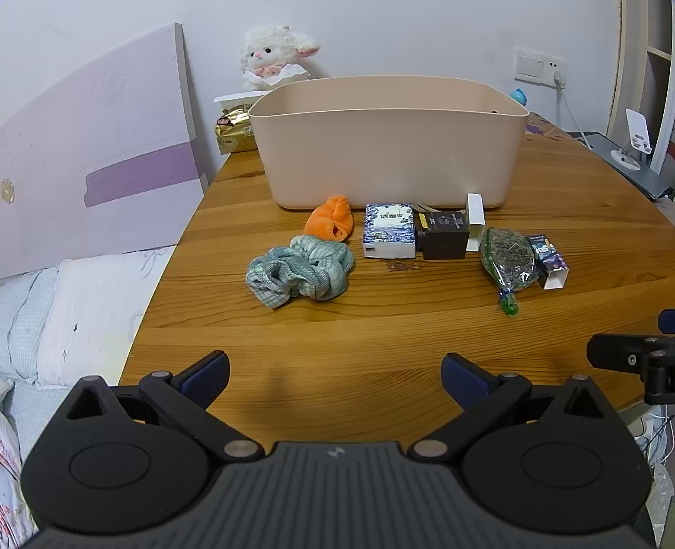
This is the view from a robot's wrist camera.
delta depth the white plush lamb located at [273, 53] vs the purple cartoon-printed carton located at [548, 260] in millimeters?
About 270 millimeters
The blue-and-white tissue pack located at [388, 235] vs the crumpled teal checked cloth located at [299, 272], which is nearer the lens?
The crumpled teal checked cloth
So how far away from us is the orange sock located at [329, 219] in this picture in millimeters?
About 307 millimeters
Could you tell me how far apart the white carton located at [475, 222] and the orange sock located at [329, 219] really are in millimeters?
About 138 millimeters
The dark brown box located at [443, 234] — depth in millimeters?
About 270 millimeters
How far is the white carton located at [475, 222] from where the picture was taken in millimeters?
About 275 millimeters
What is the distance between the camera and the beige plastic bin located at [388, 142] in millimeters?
About 281 millimeters
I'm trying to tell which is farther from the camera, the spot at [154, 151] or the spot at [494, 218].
The spot at [154, 151]
